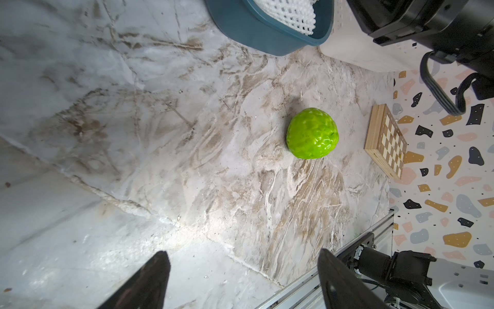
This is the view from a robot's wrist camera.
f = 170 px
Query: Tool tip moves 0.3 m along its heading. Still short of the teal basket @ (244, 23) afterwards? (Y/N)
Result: N
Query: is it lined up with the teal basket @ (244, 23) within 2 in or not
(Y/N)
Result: N
